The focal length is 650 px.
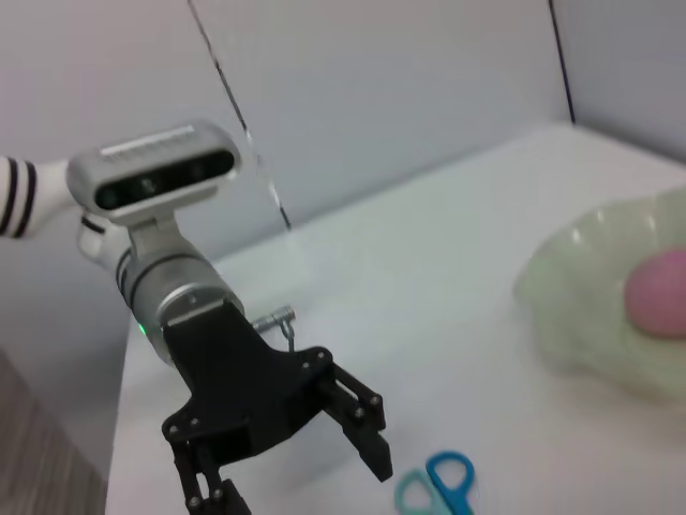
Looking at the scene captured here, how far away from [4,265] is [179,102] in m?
0.288

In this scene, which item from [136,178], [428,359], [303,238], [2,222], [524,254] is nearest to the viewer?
[136,178]

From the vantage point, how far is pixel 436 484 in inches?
15.69

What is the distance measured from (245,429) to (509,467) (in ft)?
0.607

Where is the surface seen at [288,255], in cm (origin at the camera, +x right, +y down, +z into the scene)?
(-7.3, -0.4, 77.3)

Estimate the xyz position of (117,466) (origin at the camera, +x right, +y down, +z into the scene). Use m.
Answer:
(-0.190, 0.168, 0.533)

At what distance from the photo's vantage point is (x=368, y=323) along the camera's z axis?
0.591 meters

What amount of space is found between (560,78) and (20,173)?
65.2cm

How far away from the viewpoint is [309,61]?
76.8 centimetres

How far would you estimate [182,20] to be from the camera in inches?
28.36

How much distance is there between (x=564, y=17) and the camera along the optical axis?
783 mm

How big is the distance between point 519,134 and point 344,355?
457 millimetres

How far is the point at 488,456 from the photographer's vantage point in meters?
0.414

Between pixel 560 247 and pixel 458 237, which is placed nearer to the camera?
pixel 560 247

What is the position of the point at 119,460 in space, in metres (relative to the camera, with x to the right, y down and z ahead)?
(-0.189, 0.166, 0.538)

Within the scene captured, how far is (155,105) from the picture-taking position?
750mm

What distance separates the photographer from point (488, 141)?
86.2cm

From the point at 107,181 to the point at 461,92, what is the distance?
0.573 metres

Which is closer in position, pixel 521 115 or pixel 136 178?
pixel 136 178

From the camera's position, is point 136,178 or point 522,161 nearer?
point 136,178

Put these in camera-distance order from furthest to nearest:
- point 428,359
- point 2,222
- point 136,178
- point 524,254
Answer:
point 524,254
point 428,359
point 2,222
point 136,178

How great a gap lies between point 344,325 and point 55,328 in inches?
17.20

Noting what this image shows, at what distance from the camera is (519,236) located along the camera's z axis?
63.9 centimetres
